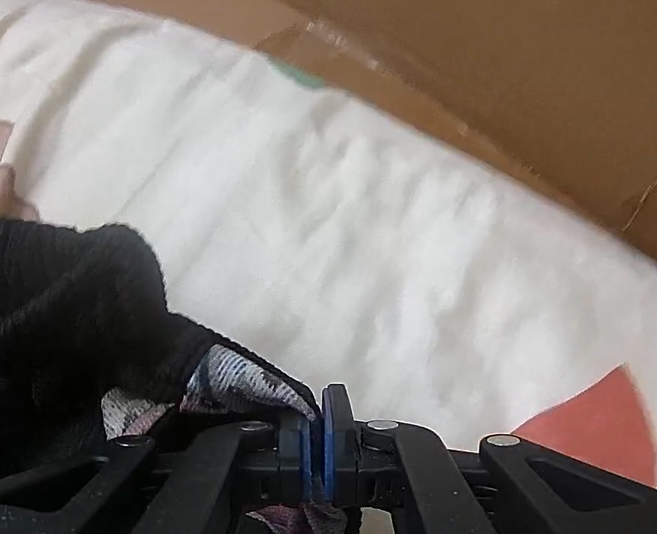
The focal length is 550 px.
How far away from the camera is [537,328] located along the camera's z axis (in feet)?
0.620

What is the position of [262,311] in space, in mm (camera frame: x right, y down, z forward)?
(-22, 15, 188)

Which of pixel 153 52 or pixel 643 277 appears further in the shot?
pixel 153 52

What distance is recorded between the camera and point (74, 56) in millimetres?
245

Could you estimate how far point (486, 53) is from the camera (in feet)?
0.812

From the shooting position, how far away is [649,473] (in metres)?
0.160

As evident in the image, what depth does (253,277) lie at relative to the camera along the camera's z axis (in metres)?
0.195

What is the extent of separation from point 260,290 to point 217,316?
0.057 ft

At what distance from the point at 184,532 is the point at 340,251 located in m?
0.148

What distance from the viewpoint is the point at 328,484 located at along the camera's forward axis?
0.096m

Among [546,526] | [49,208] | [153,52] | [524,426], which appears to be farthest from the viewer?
[153,52]

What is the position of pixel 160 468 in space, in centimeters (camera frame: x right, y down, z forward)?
(-2.7, 3.3, 8.4)

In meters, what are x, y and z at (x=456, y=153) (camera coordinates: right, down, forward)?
(0.055, -0.049, 0.233)

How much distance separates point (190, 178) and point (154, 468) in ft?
0.490

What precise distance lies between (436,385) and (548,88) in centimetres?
14.6

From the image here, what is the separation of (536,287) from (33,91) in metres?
0.239

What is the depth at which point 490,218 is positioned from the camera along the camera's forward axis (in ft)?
0.699

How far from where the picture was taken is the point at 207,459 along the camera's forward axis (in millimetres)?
85

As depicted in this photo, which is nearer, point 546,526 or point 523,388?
point 546,526

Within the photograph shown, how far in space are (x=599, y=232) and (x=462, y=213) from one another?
2.37 inches

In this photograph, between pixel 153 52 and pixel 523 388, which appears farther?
pixel 153 52

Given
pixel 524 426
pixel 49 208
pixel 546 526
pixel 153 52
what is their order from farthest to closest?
pixel 153 52 > pixel 49 208 > pixel 524 426 > pixel 546 526

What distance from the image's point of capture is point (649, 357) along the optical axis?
0.182 m
